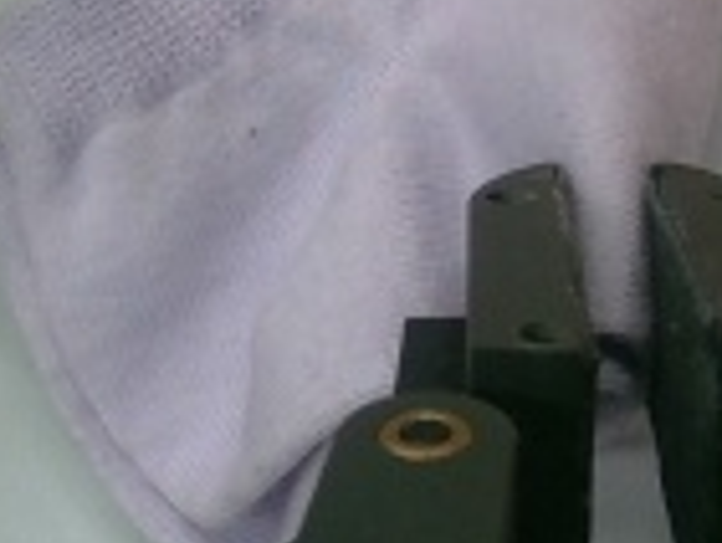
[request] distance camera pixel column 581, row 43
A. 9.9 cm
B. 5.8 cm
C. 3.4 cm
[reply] A
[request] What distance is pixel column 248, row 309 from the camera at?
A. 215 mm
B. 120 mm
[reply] B
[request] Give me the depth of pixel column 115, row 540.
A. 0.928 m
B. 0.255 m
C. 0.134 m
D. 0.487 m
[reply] C
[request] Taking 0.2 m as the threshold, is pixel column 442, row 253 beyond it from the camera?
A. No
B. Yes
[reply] A
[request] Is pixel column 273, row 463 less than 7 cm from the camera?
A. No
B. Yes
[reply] A
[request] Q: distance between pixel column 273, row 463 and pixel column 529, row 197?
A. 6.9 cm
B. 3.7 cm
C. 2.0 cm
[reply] B
